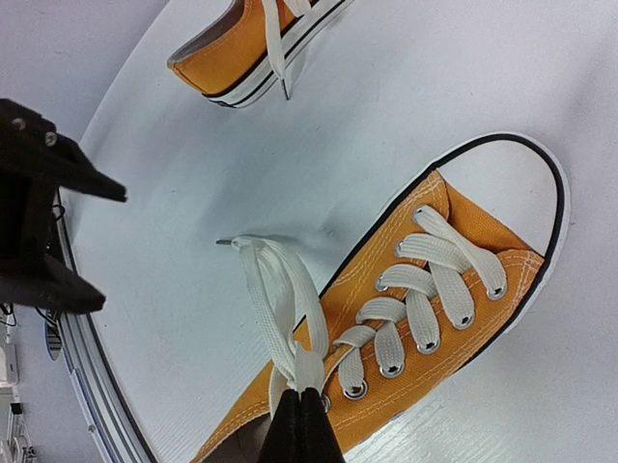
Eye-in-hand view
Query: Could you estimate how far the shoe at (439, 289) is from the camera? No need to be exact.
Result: approximately 119 millimeters
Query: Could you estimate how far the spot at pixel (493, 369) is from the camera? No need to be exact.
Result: approximately 141 millimeters
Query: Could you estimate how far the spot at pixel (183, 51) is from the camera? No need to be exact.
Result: approximately 223 millimeters
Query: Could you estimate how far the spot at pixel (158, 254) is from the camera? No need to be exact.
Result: approximately 296 millimeters
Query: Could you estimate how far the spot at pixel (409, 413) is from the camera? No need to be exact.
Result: approximately 158 millimeters
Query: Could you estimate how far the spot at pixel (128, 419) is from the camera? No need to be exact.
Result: approximately 282 millimeters
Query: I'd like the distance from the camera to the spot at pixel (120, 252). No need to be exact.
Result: approximately 339 millimeters
